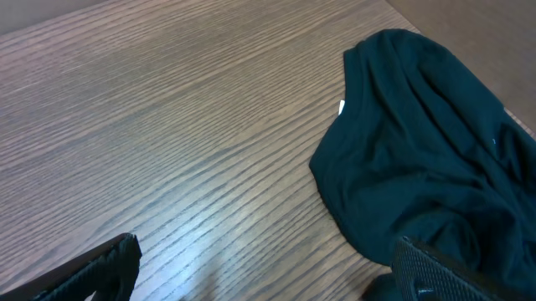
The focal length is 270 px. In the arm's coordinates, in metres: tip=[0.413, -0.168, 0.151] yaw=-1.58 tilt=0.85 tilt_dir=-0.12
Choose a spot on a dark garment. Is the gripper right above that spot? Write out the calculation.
Dark garment: at (423, 161)
Going straight down, the gripper lands at: (243, 259)
Gap right in the image ≈ 0.178 m
Gap up in the image ≈ 0.095 m
Image right, in the arm's axes = (cos(yaw), sin(yaw)) = (cos(-1.58), sin(-1.58)) = (-0.009, -1.000)
Image up, in the arm's axes = (-sin(yaw), cos(yaw)) = (1.000, -0.009)
Move = gap right × image right + gap up × image up = 0.178 × (-0.009, -1.000) + 0.095 × (1.000, -0.009) = (0.093, -0.179) m
New position = tip + move = (0.413, -0.168) + (0.093, -0.179) = (0.506, -0.347) m
Length of the move = √(0.093² + (-0.179)²) = 0.202 m
Lined up (within 0.02 m)? 0.202 ≥ 0.02, so no
